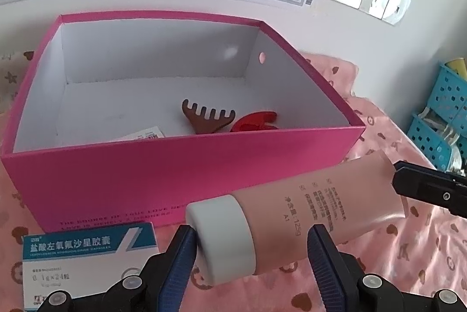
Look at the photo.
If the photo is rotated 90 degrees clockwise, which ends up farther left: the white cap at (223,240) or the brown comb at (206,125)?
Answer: the white cap
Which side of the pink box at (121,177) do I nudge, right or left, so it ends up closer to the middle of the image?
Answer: left
